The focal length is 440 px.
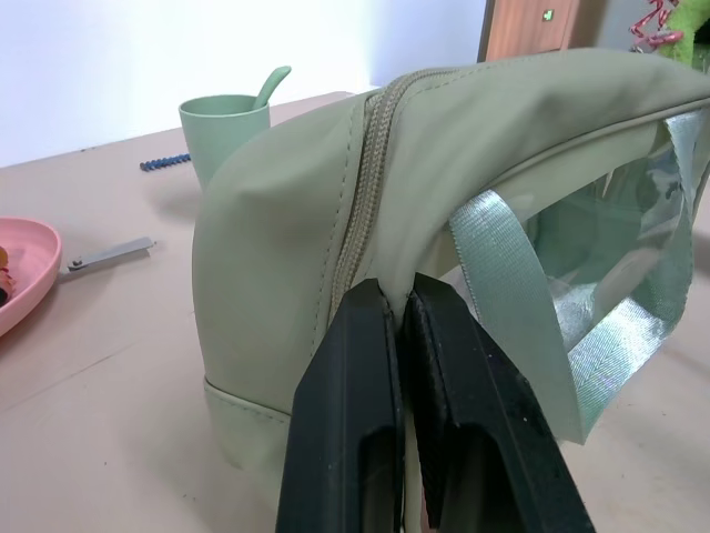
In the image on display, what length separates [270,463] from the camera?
140 mm

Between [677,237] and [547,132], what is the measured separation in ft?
0.361

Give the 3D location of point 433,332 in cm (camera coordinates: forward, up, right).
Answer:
(7.3, -1.1, 1.3)

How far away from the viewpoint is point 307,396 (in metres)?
0.067

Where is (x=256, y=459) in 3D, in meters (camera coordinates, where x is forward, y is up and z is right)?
(0.141, -0.063, -0.032)

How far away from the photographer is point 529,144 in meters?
0.113

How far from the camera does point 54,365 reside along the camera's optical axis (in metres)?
0.252

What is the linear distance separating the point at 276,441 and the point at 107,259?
0.872ft

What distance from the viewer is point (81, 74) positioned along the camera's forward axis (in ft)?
1.727

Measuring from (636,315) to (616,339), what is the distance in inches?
0.70

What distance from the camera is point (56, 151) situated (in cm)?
53.9

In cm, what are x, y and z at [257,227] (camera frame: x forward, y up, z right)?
(11.7, 1.0, -2.6)

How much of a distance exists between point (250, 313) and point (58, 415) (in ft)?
0.564

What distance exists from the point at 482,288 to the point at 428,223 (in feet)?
0.078

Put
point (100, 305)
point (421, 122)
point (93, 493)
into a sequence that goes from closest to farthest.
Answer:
1. point (421, 122)
2. point (93, 493)
3. point (100, 305)

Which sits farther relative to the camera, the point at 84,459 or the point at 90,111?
the point at 90,111

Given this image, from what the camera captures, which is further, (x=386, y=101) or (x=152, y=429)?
(x=152, y=429)

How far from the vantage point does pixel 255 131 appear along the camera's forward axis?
1.134 feet

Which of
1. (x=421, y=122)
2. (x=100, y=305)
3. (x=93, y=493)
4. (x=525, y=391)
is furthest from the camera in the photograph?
(x=100, y=305)

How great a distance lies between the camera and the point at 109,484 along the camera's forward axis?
0.639ft

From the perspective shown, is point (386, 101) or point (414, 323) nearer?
point (414, 323)

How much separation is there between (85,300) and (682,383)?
1.258 feet

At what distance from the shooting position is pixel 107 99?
556 mm
